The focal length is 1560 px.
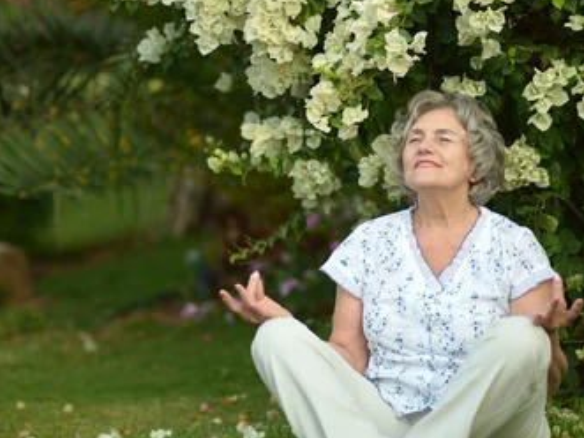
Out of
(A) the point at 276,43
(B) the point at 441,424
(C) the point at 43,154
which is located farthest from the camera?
(C) the point at 43,154

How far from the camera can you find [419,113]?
4685mm

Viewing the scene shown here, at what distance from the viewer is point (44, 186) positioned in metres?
7.88

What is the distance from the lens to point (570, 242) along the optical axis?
5295 mm

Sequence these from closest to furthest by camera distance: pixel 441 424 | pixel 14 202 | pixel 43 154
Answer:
pixel 441 424, pixel 43 154, pixel 14 202

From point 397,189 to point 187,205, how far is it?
9366mm

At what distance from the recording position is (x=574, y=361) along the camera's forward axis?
5.59 m

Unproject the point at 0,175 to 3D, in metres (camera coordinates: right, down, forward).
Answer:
(-1.46, -0.22, 7.83)

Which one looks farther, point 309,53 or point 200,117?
point 200,117

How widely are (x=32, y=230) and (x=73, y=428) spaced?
6243mm

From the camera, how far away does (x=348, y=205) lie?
322 inches

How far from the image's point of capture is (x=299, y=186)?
5.19 m

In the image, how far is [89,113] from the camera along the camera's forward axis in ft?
27.4

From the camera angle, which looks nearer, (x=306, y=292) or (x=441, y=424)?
(x=441, y=424)

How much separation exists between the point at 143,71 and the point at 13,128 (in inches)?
90.9

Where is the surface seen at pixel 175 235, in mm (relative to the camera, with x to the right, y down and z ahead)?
(-1046, 151, 14020)

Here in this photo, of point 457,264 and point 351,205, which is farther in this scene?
point 351,205

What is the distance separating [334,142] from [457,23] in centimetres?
65

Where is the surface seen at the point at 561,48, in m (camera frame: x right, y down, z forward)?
(0.87, -0.55, 5.01)

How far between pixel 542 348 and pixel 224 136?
14.1ft

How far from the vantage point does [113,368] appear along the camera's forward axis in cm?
766

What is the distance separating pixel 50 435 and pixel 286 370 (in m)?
1.96

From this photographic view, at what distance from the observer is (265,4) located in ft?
16.1
